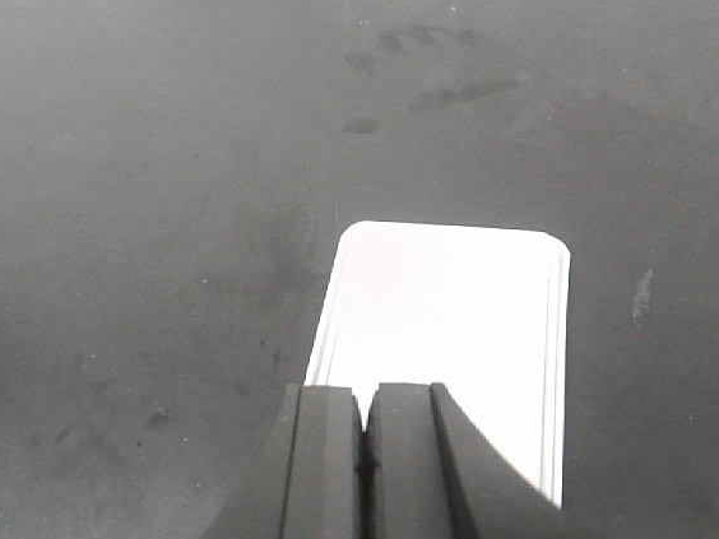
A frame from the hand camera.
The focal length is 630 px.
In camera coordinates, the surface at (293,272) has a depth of 43.2 centimeters.
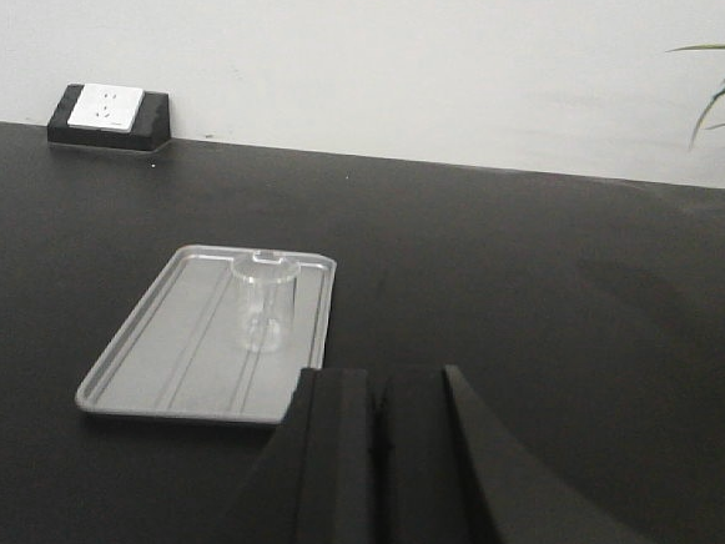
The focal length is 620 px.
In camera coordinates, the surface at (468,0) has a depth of 87.0 centimeters.
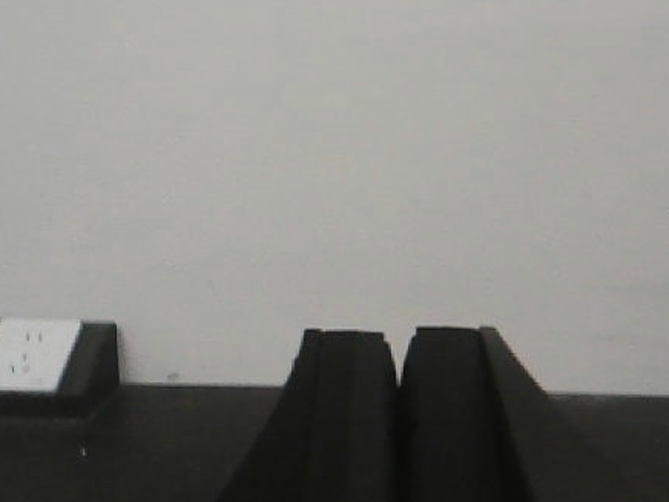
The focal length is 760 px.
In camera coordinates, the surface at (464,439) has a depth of 9.4 centimeters.
